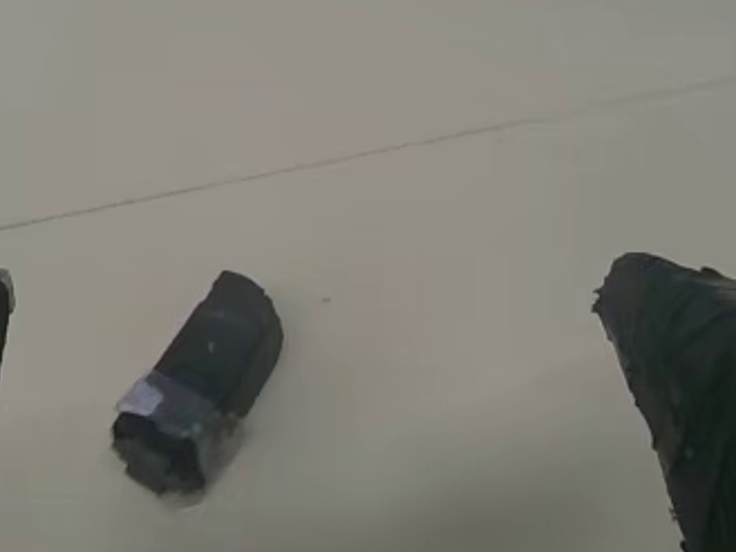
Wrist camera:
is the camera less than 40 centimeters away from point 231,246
Yep
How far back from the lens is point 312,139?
About 21.5 centimeters.
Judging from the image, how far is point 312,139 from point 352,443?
Looks like 8.5 centimeters.
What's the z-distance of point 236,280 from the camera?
It's 16.5 centimeters away.
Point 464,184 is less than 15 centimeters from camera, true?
Nope
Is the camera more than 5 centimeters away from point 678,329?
Yep
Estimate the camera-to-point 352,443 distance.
That's 15.9 centimeters.
